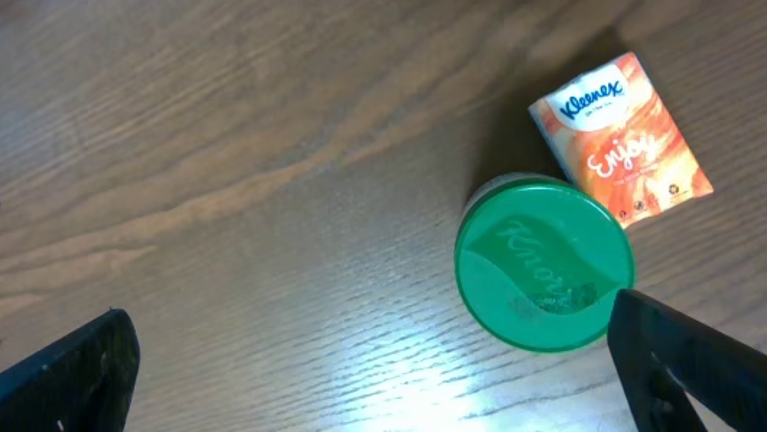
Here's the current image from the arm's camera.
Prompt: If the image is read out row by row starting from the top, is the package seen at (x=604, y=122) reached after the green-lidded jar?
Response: No.

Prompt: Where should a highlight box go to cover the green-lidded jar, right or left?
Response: Right.

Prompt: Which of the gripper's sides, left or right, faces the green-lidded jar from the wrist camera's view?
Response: Right.

